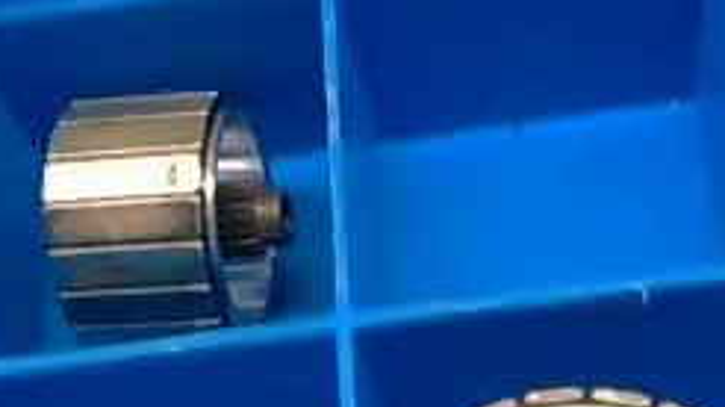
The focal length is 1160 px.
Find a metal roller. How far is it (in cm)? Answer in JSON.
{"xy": [163, 207], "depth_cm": 13.2}
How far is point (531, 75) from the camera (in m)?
0.17
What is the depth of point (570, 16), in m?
0.16
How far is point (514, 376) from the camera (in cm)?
12.7
